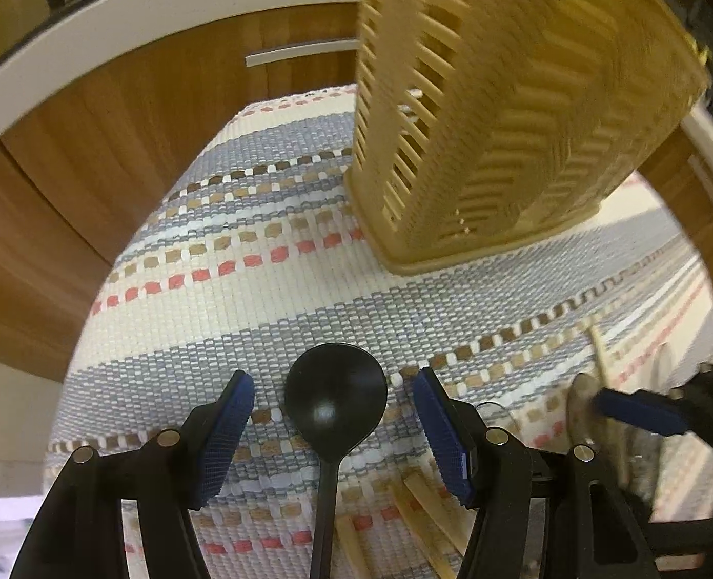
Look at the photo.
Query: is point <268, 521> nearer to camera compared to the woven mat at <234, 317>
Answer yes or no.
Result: yes
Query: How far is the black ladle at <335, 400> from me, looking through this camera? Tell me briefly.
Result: Roughly 104 millimetres.
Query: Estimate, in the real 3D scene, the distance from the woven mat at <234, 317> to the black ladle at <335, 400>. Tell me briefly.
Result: Best guess: 58 millimetres.
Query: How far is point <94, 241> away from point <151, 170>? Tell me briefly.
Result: 121 millimetres or so.
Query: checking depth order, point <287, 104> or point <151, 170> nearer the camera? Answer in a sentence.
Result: Point <287, 104> is closest.
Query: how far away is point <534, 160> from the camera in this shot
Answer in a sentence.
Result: That's 84 millimetres.
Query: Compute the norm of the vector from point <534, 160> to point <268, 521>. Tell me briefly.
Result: 163 millimetres
